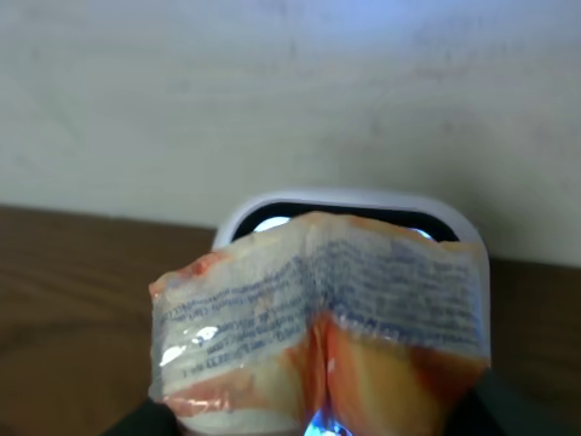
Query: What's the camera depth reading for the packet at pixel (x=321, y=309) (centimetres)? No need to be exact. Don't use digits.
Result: Seven centimetres
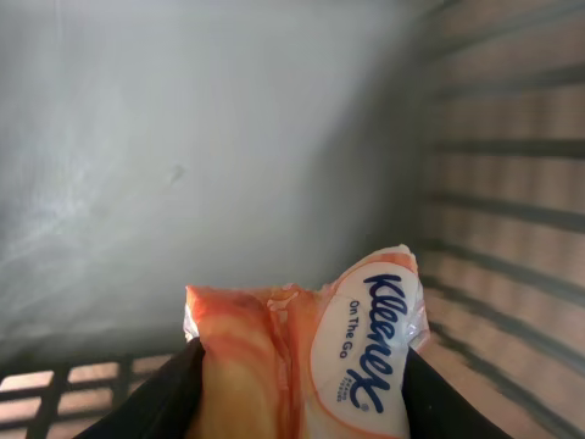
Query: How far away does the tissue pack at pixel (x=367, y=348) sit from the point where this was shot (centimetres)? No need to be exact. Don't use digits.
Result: Seven centimetres
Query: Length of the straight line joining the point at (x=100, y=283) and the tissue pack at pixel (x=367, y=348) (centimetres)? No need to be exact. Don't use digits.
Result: Twenty-two centimetres
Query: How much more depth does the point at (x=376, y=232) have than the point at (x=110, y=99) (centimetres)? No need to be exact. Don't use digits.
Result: Six centimetres
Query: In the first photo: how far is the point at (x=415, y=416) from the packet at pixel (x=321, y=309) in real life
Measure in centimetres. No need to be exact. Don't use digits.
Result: Two centimetres
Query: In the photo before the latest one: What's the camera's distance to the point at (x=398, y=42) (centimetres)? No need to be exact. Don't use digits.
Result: Thirteen centimetres
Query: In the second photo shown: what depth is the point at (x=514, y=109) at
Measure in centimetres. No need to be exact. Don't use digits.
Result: Twenty-two centimetres
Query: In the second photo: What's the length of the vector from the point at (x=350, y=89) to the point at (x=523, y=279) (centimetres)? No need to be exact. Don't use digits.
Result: Fifteen centimetres
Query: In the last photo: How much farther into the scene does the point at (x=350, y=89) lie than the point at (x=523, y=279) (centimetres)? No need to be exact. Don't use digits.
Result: Four centimetres
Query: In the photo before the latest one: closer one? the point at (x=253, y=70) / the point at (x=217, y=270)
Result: The point at (x=217, y=270)
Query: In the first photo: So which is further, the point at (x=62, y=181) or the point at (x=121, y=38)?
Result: The point at (x=62, y=181)
